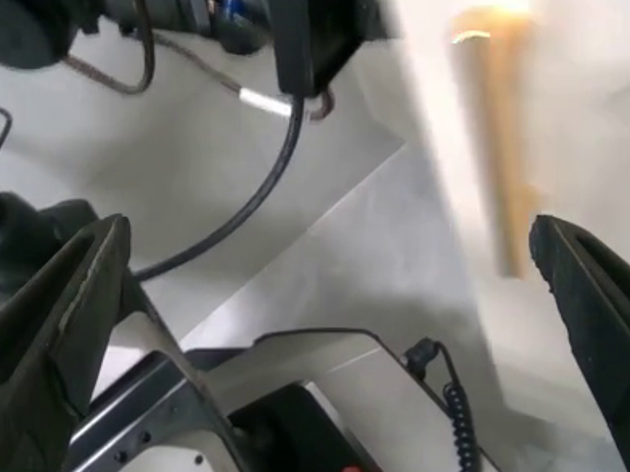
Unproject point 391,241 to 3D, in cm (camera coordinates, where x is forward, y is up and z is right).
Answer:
(92.7, -1.0, 13.4)

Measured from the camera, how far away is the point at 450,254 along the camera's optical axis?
2.878 feet

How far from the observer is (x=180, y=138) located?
744 mm

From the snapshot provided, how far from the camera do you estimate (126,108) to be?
67.3 cm

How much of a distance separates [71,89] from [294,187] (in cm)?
41.0

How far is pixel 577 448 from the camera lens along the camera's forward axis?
0.686 m

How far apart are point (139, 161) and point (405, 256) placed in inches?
18.10

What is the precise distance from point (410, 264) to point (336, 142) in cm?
24.4

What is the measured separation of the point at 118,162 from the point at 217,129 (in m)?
0.149

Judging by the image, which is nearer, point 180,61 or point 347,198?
point 180,61

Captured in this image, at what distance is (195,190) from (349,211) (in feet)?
1.008

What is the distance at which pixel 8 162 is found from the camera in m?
0.636

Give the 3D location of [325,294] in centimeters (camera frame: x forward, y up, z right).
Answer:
(93.1, -10.4, 1.8)

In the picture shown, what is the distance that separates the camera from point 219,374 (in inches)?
26.26

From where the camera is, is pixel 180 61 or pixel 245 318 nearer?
pixel 180 61

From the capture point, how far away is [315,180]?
37.02 inches

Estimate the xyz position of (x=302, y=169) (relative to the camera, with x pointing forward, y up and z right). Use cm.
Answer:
(91.0, 11.5, -2.1)

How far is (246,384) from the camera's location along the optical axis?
64.2 centimetres

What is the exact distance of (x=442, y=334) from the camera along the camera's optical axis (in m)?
0.821

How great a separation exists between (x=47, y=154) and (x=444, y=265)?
2.009ft
